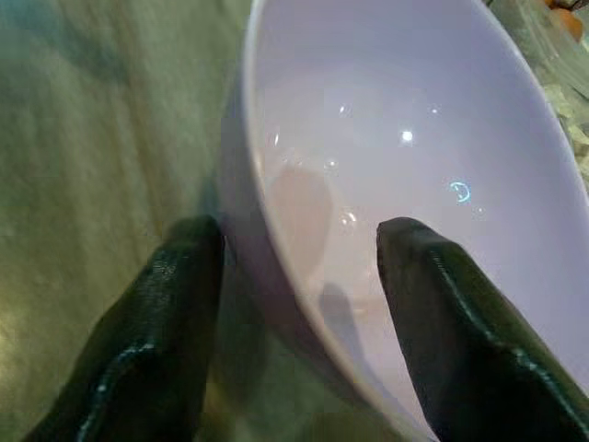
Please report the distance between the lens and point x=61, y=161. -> 11.2 cm
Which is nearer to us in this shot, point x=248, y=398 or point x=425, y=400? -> Point x=425, y=400
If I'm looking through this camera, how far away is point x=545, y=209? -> 16.2 cm
